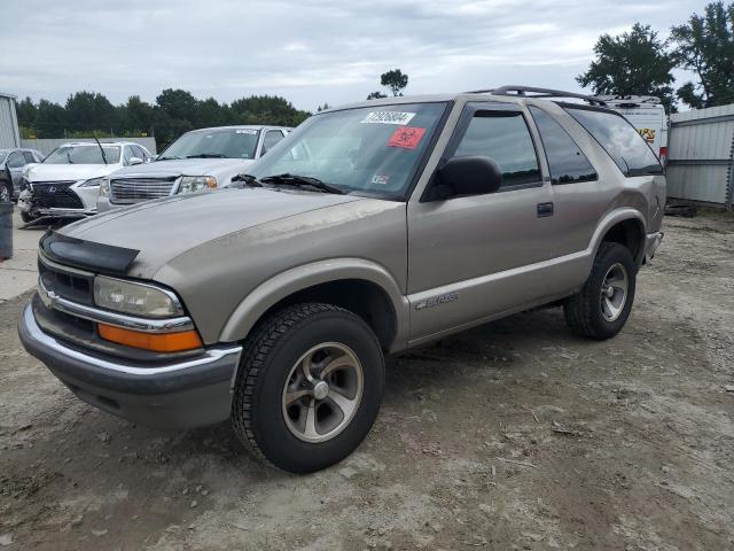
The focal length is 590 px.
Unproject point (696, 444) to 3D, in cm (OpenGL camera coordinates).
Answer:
(179, -92, -319)

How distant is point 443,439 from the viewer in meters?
3.23

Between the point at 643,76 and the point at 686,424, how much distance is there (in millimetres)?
52476

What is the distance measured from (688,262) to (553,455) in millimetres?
6179

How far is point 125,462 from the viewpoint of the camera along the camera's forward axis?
10.0ft

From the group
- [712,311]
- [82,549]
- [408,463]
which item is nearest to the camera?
[82,549]

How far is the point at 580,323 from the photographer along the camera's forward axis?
4598mm

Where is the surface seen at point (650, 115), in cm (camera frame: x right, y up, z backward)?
(658, 371, -1362)

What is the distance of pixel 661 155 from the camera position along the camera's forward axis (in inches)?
533

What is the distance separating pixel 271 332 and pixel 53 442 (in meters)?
1.63

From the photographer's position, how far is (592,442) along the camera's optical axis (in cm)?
320

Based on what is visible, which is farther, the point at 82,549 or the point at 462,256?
the point at 462,256

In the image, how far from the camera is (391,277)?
10.0ft

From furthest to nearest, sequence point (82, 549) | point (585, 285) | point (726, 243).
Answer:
point (726, 243) > point (585, 285) > point (82, 549)

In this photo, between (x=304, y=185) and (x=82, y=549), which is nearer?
(x=82, y=549)

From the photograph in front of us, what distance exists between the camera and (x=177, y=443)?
3.22 m

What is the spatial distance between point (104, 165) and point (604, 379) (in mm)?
11074

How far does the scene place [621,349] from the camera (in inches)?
182

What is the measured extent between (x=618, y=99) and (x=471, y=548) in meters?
13.2

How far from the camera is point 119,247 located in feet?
8.37

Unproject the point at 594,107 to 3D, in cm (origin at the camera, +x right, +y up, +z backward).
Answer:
(184, 136, -475)

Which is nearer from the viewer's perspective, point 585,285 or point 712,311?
point 585,285

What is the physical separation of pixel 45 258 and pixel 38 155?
1808cm
